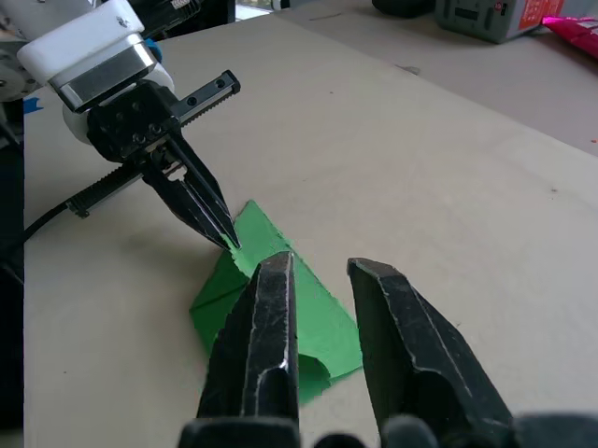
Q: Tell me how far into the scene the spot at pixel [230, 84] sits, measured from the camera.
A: In this image, the depth of the spot at pixel [230, 84] is roughly 20.3 centimeters.
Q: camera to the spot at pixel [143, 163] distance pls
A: The z-distance from the camera to the spot at pixel [143, 163] is 20.7 centimeters.
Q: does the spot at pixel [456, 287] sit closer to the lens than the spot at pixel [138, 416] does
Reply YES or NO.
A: NO.
